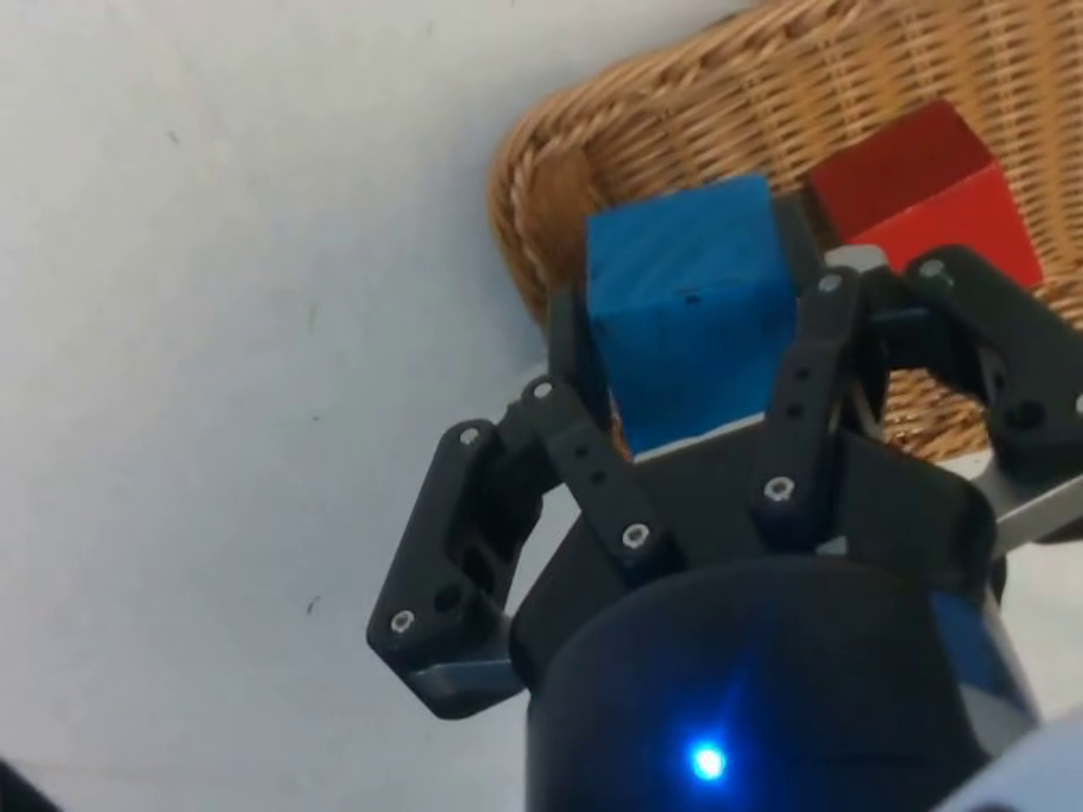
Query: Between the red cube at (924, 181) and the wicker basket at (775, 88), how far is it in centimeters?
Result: around 5.9 cm
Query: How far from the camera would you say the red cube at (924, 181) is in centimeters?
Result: around 31.9 cm
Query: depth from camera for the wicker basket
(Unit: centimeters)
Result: around 34.3 cm
